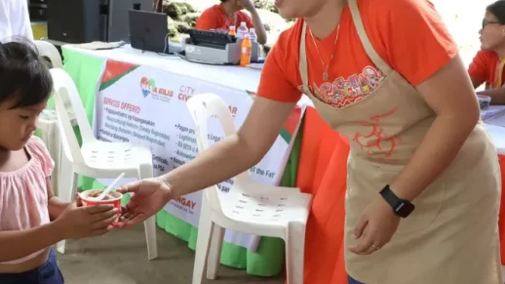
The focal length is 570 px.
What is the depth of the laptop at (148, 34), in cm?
400.8
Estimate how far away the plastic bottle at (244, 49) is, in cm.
367.6
